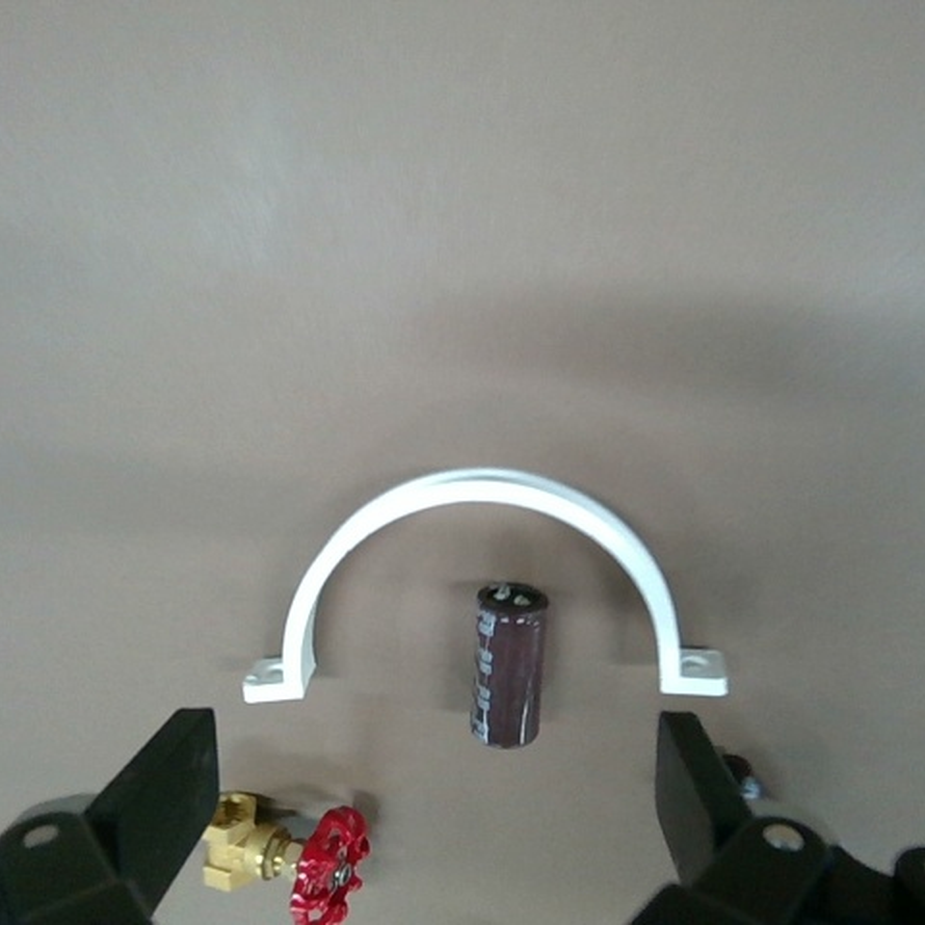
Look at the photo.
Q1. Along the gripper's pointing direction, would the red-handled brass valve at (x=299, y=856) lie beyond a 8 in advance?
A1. no

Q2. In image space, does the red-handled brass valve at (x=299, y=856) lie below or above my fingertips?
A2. below

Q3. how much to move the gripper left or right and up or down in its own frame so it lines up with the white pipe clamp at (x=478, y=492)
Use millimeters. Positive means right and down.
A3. [8, -43]

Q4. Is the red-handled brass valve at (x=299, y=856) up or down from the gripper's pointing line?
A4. down

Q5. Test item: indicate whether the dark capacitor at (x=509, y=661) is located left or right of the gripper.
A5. right

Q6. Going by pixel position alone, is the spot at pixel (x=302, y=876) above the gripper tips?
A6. no

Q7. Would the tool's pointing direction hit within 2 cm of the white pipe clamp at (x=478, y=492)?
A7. no

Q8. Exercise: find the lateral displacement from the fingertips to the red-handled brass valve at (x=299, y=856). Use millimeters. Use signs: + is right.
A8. -67

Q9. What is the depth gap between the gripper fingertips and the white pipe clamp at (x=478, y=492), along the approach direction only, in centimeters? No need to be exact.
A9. 13

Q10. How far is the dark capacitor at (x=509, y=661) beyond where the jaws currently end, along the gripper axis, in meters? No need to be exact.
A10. 0.13

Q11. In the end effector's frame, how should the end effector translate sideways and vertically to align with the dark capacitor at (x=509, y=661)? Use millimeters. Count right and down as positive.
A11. [20, 26]

